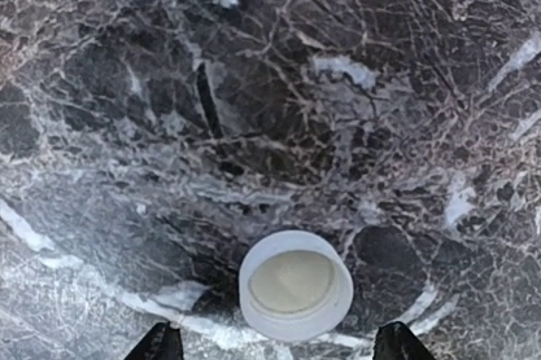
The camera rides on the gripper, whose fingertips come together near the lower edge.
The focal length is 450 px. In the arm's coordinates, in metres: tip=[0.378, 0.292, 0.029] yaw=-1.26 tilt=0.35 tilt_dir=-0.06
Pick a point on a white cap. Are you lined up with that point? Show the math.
White cap: pixel (296, 281)
Spot straight below the gripper: (274, 327)
Error right in the picture ≈ 0.006 m
Error up in the picture ≈ 0.012 m
Picture right, in the arm's axes = (cos(yaw), sin(yaw)) = (cos(-1.26), sin(-1.26)) = (0.306, -0.952)
Picture up, in the arm's axes = (-sin(yaw), cos(yaw)) = (0.952, 0.306)
Move = error right · picture right + error up · picture up = 0.006 · (0.306, -0.952) + 0.012 · (0.952, 0.306) = (0.013, -0.002) m
New position = tip + move = (0.378, 0.292) + (0.013, -0.002) = (0.391, 0.290) m
Length of the move = √(0.013² + (-0.002)²) = 0.013 m
Lined up (within 0.02 m)? 0.013 < 0.02, so yes
